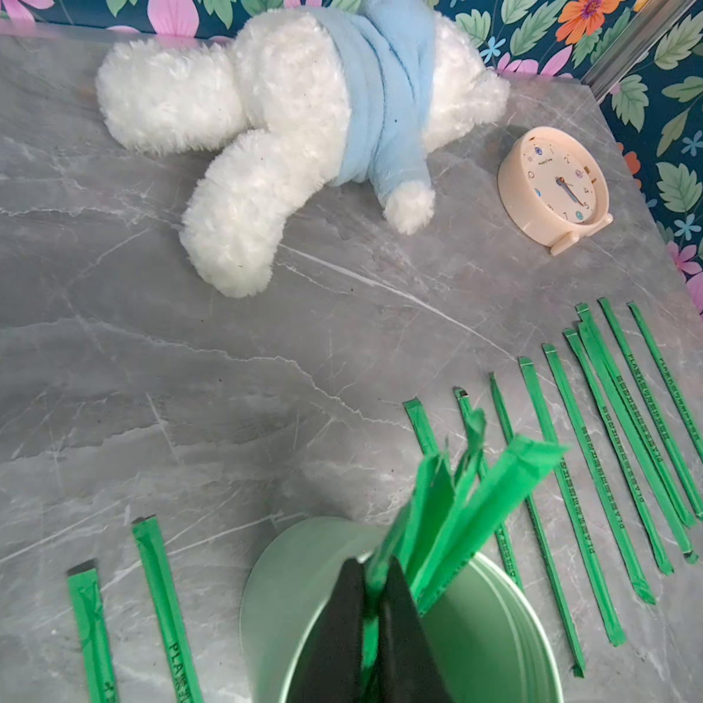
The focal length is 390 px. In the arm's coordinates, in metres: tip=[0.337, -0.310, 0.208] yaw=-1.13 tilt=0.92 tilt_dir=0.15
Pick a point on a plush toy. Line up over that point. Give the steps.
Plush toy: at (331, 94)
Where the gripper would land: (276, 546)
Gap right in the image ≈ -0.002 m
Gap up in the image ≈ 0.260 m
Image right, in the arm's axes = (cos(yaw), sin(yaw)) = (cos(-1.13), sin(-1.13)) = (0.427, -0.904)
Image up, in the arm's axes = (-sin(yaw), cos(yaw)) = (0.904, 0.427)
Move = gap right × image right + gap up × image up = -0.002 × (0.427, -0.904) + 0.260 × (0.904, 0.427) = (0.234, 0.113) m
Goal = tip + move = (0.337, -0.310) + (0.234, 0.113) = (0.571, -0.197) m
Distance to move = √(0.234² + 0.113²) = 0.260 m
Lined up already (within 0.02 m)? 0.260 ≥ 0.02, so no
